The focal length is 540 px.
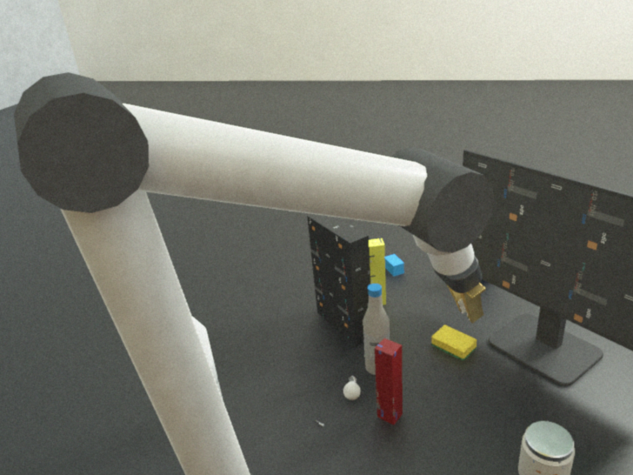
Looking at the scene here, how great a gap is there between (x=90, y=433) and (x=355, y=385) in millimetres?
597

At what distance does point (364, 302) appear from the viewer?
1324 millimetres

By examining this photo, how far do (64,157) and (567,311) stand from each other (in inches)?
43.56

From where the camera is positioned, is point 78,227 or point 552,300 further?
point 552,300

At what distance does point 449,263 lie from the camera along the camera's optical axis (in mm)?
741

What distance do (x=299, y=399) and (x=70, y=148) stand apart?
0.912 meters

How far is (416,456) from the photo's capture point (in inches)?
41.99

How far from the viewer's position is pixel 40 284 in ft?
5.819

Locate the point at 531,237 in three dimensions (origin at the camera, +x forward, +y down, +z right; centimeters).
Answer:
(121.3, -0.1, 48.4)

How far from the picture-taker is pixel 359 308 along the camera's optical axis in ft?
4.338

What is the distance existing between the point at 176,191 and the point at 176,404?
261 mm

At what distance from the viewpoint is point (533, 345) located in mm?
1302

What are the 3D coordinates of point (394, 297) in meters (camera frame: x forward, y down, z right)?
(1.543, 0.171, 0.223)

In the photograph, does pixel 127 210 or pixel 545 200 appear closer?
pixel 127 210

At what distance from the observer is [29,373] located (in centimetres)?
138.8

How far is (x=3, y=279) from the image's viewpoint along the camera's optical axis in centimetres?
182.5
